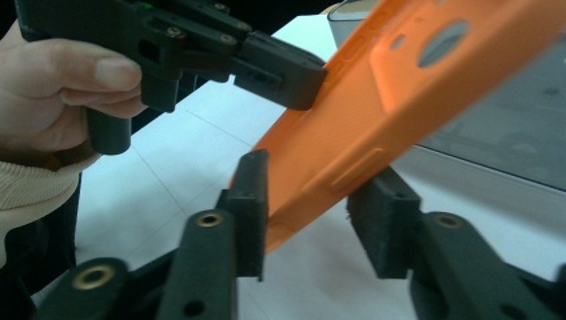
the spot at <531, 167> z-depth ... 170 mm
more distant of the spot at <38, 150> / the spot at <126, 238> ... The spot at <126, 238>
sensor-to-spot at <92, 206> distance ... 347 mm
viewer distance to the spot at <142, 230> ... 277 mm
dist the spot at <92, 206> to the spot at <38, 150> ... 199 mm
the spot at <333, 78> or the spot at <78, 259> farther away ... The spot at <78, 259>
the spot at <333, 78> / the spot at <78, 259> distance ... 301 mm
